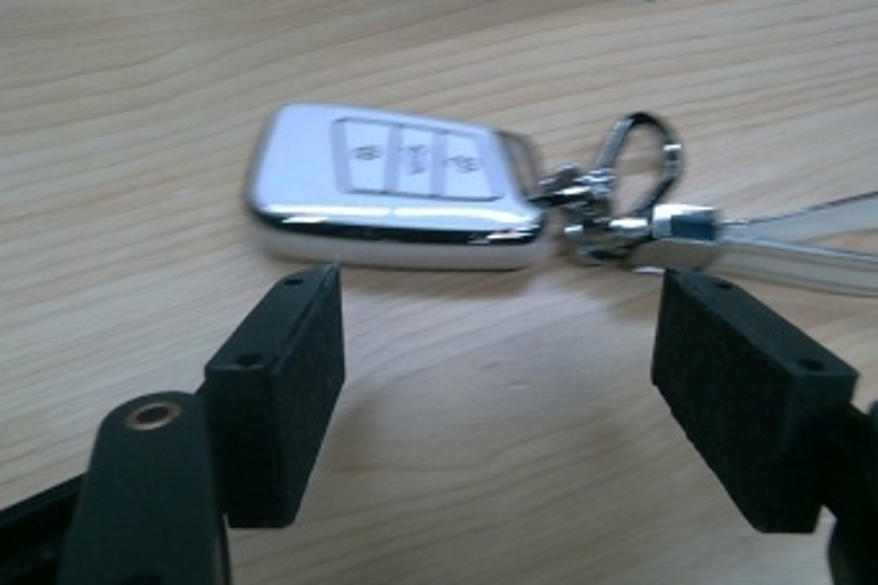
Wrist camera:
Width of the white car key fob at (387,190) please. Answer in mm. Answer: 36 mm.
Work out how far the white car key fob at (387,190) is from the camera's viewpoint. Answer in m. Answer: 0.122 m.
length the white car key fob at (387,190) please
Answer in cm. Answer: 6.1 cm.
